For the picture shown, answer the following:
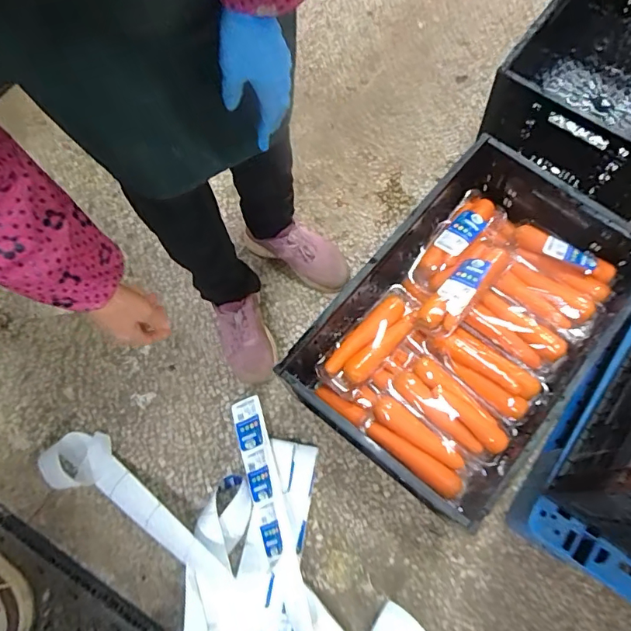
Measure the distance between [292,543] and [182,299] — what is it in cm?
58.4

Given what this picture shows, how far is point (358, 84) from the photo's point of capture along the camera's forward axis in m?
1.297

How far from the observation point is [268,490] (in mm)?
930

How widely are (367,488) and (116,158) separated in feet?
2.309

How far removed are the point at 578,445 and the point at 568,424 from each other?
14.1 cm

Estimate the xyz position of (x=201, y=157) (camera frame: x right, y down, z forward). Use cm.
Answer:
(-15.4, -21.7, 70.9)

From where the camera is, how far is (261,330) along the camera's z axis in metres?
1.034

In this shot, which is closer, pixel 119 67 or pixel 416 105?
pixel 119 67

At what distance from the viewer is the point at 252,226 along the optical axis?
3.367 ft

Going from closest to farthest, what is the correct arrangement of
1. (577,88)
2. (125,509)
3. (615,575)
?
(615,575) → (125,509) → (577,88)

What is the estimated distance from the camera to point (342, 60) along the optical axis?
1334mm

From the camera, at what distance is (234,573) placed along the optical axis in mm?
890

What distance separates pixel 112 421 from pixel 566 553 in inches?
35.97

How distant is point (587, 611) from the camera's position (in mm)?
805

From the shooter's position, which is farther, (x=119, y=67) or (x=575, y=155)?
(x=575, y=155)

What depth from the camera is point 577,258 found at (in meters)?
0.871

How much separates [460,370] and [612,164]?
21.36 inches

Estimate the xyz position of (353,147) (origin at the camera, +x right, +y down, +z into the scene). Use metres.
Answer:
(0.102, -0.419, 1.232)

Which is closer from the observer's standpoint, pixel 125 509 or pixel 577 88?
pixel 125 509

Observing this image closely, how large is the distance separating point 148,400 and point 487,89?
3.663 ft

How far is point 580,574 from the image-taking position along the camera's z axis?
824 millimetres

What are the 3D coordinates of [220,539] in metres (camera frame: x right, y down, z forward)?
(-0.174, 0.418, 0.898)

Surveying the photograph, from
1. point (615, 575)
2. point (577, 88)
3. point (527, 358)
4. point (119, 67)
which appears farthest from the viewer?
point (577, 88)
